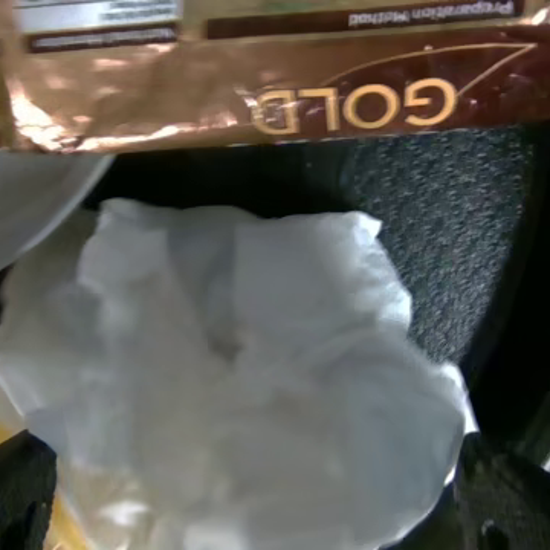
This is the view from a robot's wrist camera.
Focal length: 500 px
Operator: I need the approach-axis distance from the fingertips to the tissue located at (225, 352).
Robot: The tissue located at (225, 352) is 9 millimetres ahead.
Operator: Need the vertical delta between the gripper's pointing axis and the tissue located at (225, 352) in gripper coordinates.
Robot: Estimate: 18 millimetres up.
